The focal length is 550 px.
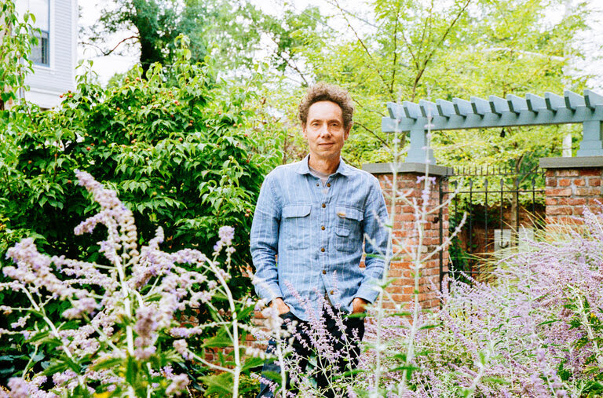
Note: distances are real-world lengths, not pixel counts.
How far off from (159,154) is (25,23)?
235cm

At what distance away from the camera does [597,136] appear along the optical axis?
19.2ft

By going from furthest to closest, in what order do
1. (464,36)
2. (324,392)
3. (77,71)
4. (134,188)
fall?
1. (77,71)
2. (464,36)
3. (134,188)
4. (324,392)

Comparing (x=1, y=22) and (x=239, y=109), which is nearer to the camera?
(x=239, y=109)

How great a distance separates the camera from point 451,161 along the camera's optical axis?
12.5 m

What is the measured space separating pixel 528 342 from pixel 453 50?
11651 mm

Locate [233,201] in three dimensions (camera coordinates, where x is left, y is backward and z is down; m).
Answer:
(0.46, -3.76, 0.02)

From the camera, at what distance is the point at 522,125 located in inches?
260

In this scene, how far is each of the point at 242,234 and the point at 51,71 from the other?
1315cm

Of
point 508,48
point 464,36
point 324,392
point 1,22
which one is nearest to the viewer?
point 324,392

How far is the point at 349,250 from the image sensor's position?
110 inches

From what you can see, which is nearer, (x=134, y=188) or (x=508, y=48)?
(x=134, y=188)

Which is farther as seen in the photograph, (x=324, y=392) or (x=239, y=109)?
(x=239, y=109)

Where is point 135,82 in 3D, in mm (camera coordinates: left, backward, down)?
(1307, -4352, -921)

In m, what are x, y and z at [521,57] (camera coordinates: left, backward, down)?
(-4.97, -12.46, -3.19)

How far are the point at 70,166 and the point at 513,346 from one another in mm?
3246

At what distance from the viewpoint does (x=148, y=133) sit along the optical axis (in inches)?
162

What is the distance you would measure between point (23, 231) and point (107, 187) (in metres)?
0.65

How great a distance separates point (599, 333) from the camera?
223 centimetres

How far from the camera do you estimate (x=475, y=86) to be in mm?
11375

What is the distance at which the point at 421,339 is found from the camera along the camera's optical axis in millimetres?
2463

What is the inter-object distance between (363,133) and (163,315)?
36.8 feet

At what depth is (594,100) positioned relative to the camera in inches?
227
